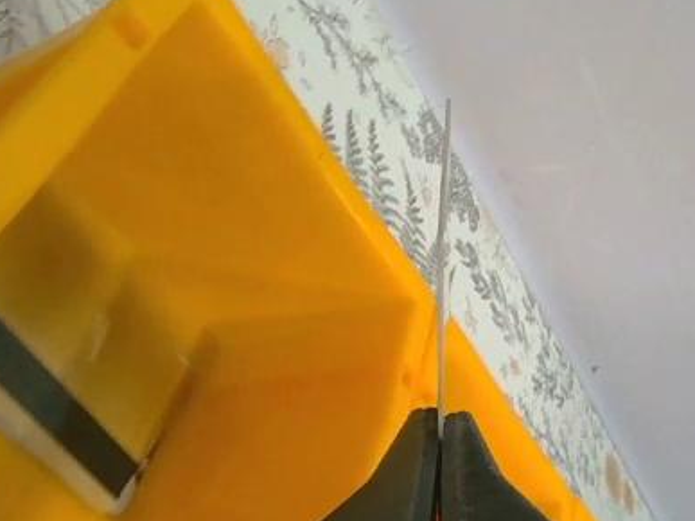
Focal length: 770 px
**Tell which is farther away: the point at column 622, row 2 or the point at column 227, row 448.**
the point at column 622, row 2

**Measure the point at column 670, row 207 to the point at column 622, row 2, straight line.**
approximately 5.3 inches

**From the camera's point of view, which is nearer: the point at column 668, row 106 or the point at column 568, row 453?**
the point at column 668, row 106

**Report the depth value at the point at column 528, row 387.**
approximately 19.0 inches

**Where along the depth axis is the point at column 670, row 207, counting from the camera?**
approximately 18.4 inches

